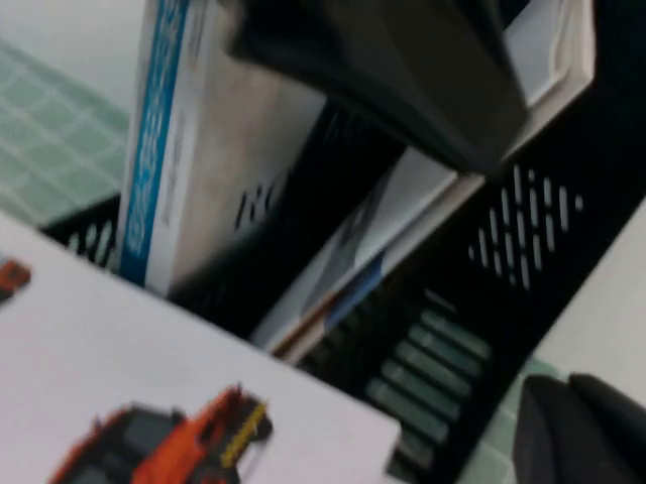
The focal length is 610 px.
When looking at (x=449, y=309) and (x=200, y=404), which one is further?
(x=449, y=309)

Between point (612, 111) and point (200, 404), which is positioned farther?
point (612, 111)

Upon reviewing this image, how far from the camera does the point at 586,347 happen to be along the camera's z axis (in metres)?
0.49

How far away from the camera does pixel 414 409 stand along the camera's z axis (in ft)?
1.37

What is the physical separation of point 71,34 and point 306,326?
0.51 meters

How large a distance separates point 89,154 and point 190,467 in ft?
1.23

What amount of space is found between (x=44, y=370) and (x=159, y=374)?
47mm

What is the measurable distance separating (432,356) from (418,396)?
1.67 inches

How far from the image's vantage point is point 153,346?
280 mm

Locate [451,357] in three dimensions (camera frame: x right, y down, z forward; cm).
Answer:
(10.4, 8.2, 46.3)

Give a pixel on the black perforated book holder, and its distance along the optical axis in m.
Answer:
(525, 232), 0.482 m

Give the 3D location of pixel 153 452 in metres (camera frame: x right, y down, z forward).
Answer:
(-0.063, 0.080, 0.243)

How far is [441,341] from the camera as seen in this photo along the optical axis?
0.47 m

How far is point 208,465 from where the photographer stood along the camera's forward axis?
243mm

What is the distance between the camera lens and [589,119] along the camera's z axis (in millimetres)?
424

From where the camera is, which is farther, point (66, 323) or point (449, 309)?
point (449, 309)

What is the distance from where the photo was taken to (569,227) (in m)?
0.46

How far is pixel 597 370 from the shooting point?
1.590 ft
